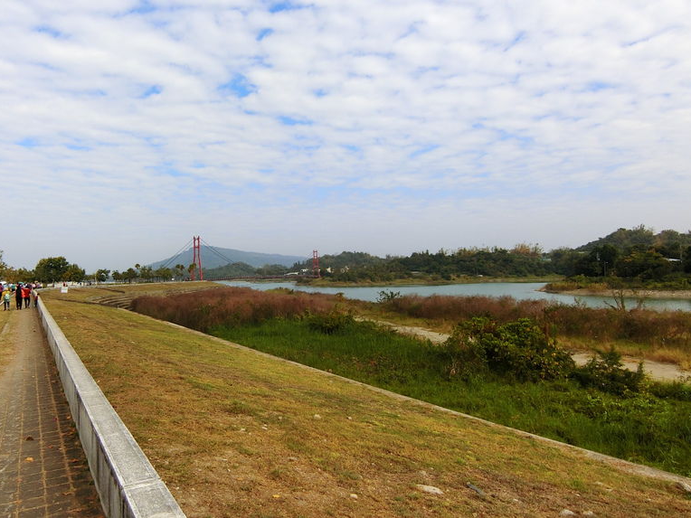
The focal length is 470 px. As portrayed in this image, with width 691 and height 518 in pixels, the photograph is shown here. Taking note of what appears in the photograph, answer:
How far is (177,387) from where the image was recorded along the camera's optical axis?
768 cm

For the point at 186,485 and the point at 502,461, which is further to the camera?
the point at 502,461

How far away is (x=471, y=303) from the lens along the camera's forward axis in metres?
29.2

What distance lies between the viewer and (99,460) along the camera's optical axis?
11.8 ft

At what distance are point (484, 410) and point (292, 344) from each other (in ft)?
34.0

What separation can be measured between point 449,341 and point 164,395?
36.5 feet

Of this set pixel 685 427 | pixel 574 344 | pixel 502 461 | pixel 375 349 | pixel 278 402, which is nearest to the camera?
pixel 502 461

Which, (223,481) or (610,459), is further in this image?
(610,459)

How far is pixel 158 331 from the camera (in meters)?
20.3

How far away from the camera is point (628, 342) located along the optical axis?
21643mm

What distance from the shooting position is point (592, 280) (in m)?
73.2

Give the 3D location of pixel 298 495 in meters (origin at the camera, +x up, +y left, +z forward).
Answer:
(-2.08, 0.42, 4.09)

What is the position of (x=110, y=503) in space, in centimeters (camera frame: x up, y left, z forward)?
(-171, 164, 311)

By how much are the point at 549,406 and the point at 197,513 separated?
10.0 metres

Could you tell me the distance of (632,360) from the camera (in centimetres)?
1859

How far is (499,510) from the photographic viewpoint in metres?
4.67

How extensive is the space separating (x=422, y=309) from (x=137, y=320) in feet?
58.6

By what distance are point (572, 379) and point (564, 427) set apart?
14.3 ft

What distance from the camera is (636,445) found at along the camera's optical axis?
8960 mm

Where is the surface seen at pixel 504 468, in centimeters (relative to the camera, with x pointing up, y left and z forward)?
(-269, -200, 623)

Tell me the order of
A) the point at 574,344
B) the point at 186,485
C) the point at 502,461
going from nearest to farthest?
the point at 186,485 → the point at 502,461 → the point at 574,344

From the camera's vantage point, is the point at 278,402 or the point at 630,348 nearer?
the point at 278,402

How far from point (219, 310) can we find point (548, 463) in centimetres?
2299
